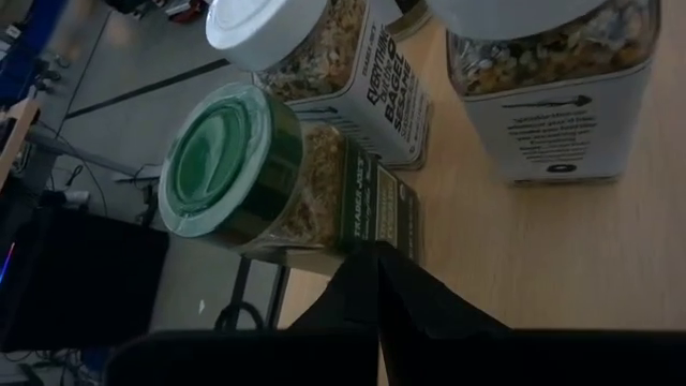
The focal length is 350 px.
Q1. What's the grasp width for the green-lidded jar located at (274,189)?
[1] 8.1cm
[2] 4.5cm
[3] 2.5cm
[4] 1.4cm
A1. 2

Q2. Checking: how far is the green-lidded jar located at (274,189) from my camera right now?
[1] 14.8cm
[2] 3.2cm
[3] 8.9cm
[4] 5.3cm
A2. 3

Q3. What's the distance from my viewpoint to the round lid located at (255,28)?
[1] 18.7cm
[2] 9.6cm
A3. 2

